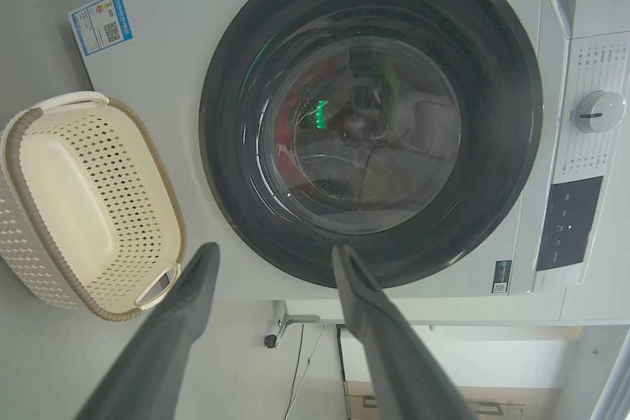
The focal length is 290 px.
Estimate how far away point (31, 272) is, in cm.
30.1
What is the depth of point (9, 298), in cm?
35.5
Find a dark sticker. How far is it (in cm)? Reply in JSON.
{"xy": [503, 269], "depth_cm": 45.0}
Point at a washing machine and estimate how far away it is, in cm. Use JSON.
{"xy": [391, 127], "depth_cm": 42.4}
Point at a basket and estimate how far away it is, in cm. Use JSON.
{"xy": [64, 181], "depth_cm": 42.9}
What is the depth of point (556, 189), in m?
0.391
